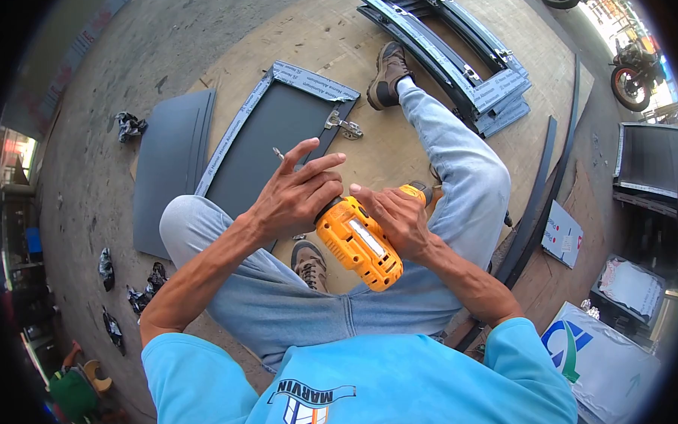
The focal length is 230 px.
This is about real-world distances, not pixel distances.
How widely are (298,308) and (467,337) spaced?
657mm

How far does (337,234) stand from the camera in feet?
0.86

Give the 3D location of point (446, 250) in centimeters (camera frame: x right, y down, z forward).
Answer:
(15.9, 5.7, 31.4)

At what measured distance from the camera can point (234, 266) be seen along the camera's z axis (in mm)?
289

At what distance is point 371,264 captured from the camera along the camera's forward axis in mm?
254

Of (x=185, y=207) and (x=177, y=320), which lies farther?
(x=185, y=207)

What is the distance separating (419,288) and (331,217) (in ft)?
0.68

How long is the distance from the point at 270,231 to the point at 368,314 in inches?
7.96

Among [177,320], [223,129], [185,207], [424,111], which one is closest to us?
[177,320]

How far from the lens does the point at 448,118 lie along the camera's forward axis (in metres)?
0.43

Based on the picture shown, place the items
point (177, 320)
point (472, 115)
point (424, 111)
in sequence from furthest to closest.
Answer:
point (472, 115) > point (424, 111) > point (177, 320)

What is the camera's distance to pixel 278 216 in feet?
0.86

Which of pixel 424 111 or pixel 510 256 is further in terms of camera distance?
pixel 510 256

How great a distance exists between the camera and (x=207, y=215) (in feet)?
1.05

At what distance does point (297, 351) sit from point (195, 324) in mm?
675

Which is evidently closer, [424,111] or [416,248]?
[416,248]

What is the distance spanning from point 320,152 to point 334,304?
0.45m

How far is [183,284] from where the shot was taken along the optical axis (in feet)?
0.79

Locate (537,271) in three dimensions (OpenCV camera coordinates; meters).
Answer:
(0.764, 0.232, 0.622)

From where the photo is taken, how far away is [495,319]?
281 mm

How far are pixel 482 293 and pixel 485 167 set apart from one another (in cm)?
20.7

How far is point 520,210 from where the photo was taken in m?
0.63

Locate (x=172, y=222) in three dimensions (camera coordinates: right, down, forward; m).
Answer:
(-0.252, 0.016, 0.282)
